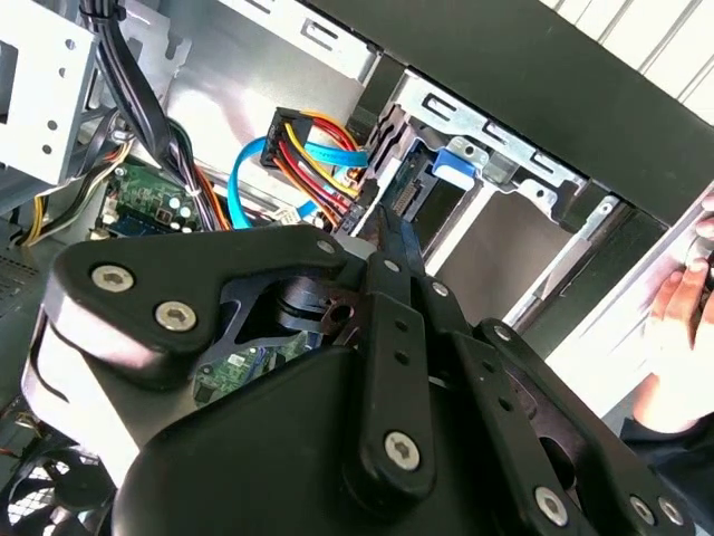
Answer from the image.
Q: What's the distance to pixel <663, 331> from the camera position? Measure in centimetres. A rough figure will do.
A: 38 cm
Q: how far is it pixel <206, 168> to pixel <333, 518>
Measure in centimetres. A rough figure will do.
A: 32 cm
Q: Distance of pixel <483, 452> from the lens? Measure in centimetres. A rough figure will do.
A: 8 cm
